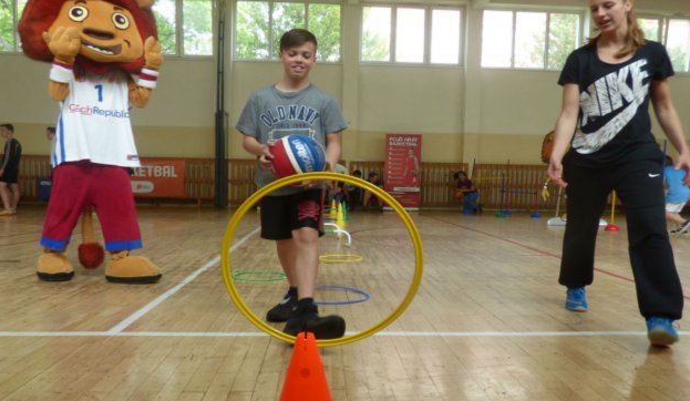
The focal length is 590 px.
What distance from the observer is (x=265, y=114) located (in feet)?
10.3

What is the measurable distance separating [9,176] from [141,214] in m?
3.10

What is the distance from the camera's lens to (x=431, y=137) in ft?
59.4

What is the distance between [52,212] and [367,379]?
3.32 meters

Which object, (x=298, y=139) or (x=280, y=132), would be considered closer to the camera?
(x=298, y=139)

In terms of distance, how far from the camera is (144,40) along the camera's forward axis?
4.87 m

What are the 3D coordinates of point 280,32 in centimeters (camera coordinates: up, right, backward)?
(493, -188, -1774)

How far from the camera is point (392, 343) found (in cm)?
289

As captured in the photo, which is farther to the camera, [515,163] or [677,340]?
[515,163]

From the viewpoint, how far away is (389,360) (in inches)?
103

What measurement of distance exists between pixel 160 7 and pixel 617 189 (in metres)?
17.0

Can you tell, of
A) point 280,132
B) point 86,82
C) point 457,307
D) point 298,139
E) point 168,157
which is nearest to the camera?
point 298,139

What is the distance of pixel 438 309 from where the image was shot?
377cm

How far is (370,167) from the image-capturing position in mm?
17949

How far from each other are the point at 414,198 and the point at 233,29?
23.9 feet

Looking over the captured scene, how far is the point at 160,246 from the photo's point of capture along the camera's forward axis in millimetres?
7394

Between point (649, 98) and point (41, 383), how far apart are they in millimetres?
3131

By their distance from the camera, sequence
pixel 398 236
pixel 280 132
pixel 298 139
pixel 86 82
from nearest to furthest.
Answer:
pixel 298 139
pixel 280 132
pixel 86 82
pixel 398 236

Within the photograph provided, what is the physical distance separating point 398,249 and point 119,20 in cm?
418

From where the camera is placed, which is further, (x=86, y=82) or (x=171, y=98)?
(x=171, y=98)

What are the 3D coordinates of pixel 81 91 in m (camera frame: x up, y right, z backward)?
(0.83, -2.01, -4.61)

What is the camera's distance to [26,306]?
3.69 meters

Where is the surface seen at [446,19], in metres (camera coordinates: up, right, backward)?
(5.45, 3.08, -18.05)
